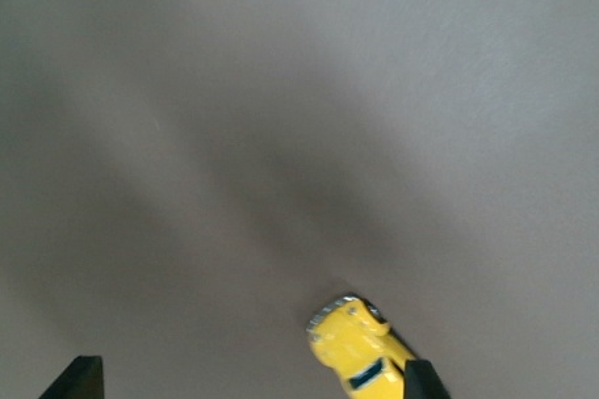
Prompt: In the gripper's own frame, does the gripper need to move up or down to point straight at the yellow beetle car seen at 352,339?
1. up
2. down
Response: 2

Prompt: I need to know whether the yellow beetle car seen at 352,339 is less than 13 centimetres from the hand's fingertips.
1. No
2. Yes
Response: 1

